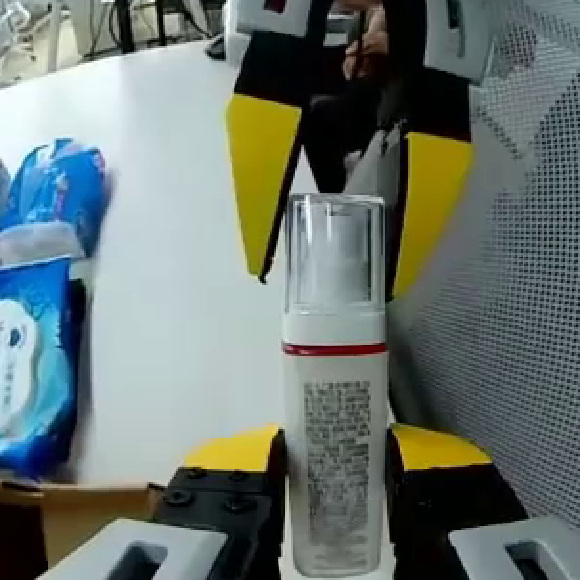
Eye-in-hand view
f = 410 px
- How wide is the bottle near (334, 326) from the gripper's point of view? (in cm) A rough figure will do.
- 3 cm.
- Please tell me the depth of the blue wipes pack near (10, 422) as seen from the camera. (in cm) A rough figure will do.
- 19 cm.
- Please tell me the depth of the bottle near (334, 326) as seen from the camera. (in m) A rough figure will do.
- 0.10 m.
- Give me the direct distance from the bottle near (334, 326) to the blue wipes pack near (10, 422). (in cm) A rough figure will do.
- 26 cm.
